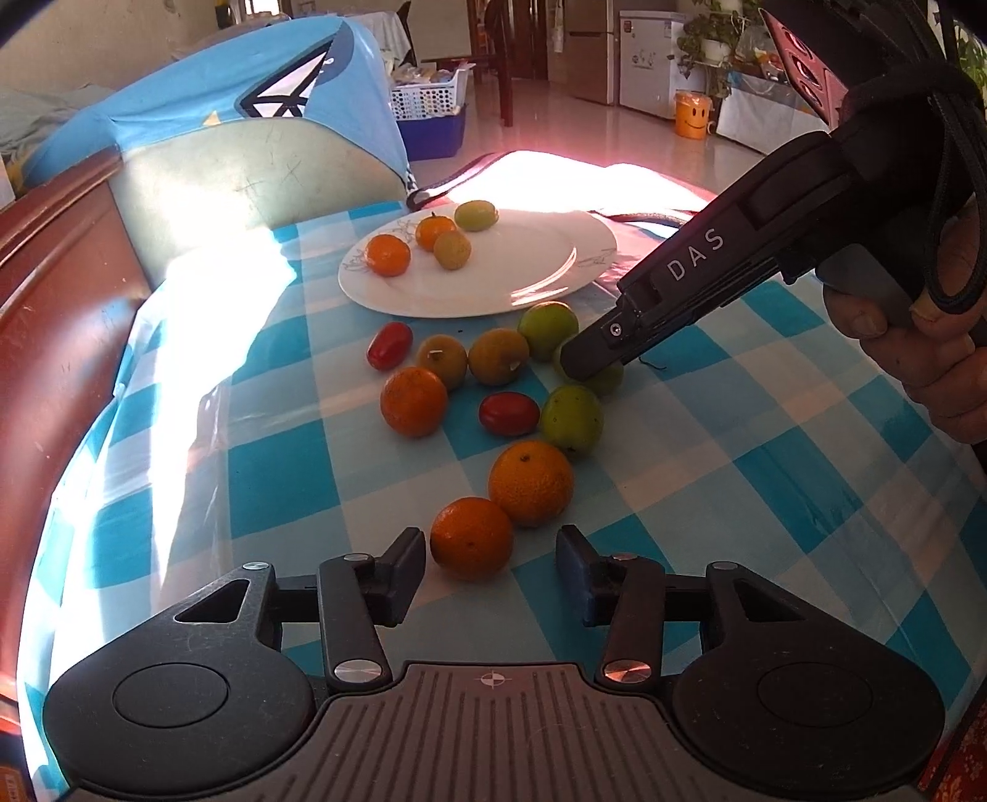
Looking at the picture, what's the actual width of the red cherry tomato at 388,349? -> approx. 0.021 meters
Pick the farther one: the red cherry tomato at 388,349 or the white plate. -> the white plate
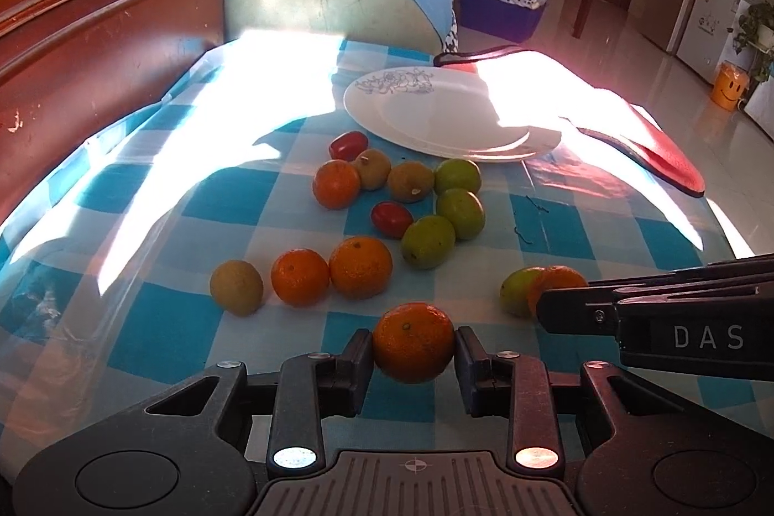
Looking at the picture, what's the actual width of the green fruit at 427,244? -> approx. 0.034 meters
Pick the farther one: the white plate at 436,111 or the red tomato at 393,219. -> the white plate
